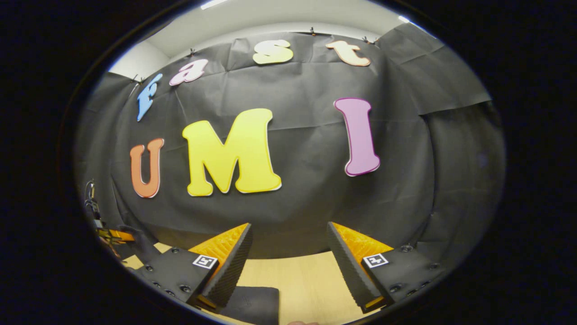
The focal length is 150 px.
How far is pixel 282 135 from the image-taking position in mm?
480

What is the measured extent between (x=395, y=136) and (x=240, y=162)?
0.638 metres

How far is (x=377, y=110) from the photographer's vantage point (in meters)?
0.479

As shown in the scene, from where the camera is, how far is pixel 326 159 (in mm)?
478

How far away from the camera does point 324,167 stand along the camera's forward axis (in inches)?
18.84

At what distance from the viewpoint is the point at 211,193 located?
0.462 metres

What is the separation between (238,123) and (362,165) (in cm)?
47.9

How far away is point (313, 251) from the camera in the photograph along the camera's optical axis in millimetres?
562

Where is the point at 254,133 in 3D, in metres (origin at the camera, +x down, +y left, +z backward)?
(-0.126, 0.121, -0.475)

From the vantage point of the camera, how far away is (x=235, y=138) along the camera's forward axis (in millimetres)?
470

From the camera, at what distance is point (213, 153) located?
18.23 inches

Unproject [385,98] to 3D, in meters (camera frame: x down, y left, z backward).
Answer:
(-0.351, -0.440, -0.481)

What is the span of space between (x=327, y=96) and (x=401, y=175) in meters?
0.498

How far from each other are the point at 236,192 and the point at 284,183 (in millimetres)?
169

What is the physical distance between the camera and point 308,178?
0.479m

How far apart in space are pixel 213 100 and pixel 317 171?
0.521 metres

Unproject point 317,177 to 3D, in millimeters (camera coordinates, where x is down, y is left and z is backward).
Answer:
(44, -96, -479)

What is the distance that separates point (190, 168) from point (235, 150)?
0.661ft
